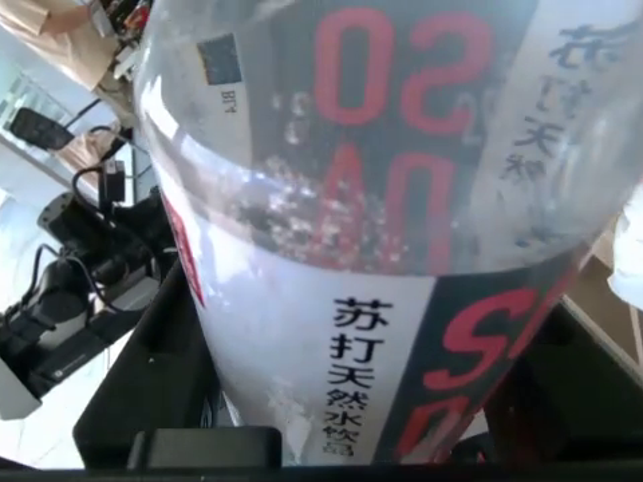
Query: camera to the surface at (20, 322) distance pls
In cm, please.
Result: 52.8 cm
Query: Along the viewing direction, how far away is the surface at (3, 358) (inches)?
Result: 21.1 in
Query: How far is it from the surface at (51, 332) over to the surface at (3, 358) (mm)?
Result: 69 mm
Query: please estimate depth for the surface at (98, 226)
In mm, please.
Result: 504 mm
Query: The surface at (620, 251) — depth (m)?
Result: 0.417 m
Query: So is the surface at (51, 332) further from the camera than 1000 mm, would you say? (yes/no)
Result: no
